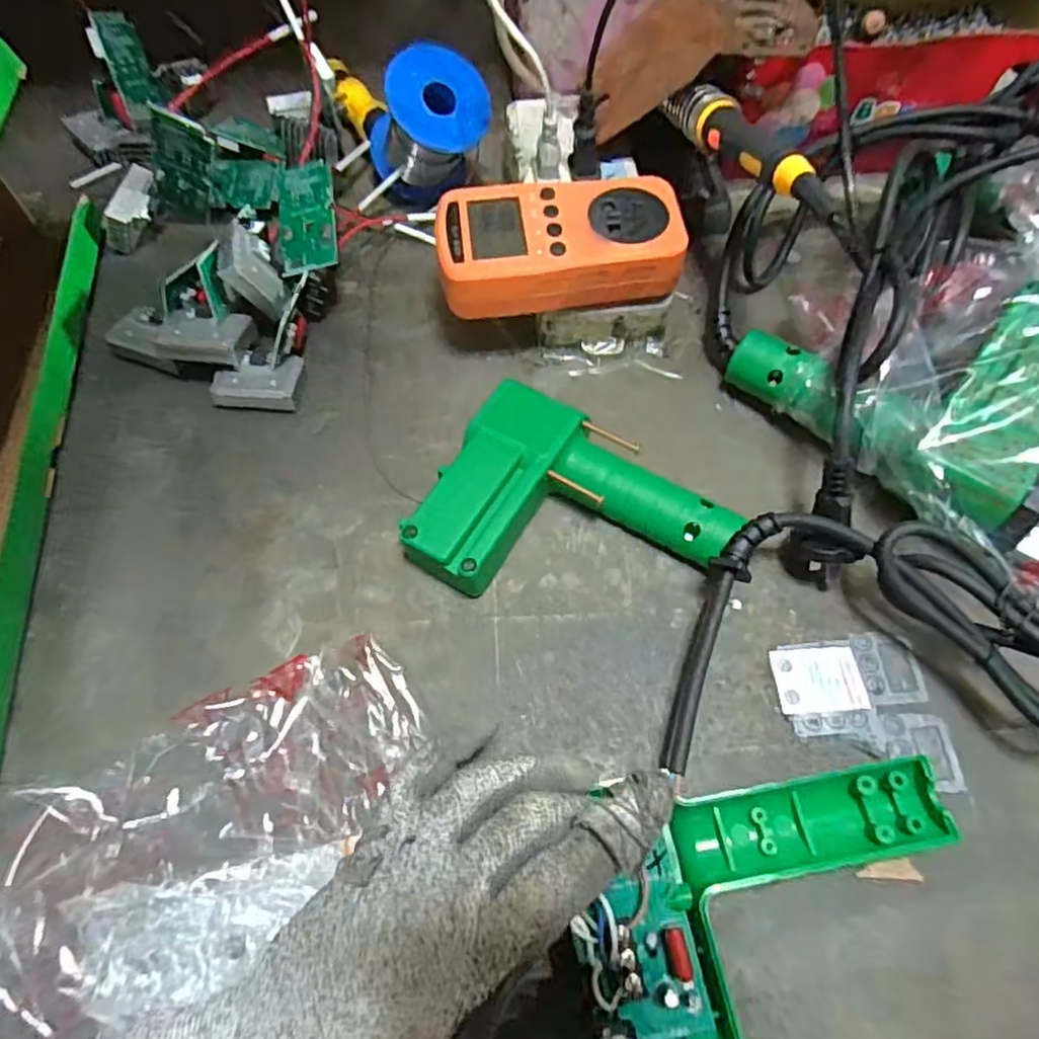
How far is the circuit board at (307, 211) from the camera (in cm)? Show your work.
Edge pixels: (301, 165), (310, 271)
Real span ≈ 6.2 cm
Span in the image = √((310 - 301)² + (271 - 165)²) = 106 px
Focal length ≈ 660 px
Distance = focal length · real span / span in the image = 660 · 6.2 / 106 = 38.6 cm
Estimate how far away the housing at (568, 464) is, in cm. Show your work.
Edge pixels: (475, 413), (708, 565)
Real span ≈ 13.8 cm
Span in the image = √((708 - 475)² + (565 - 413)²) = 278 px
Distance = focal length · real span / span in the image = 660 · 13.8 / 278 = 32.8 cm
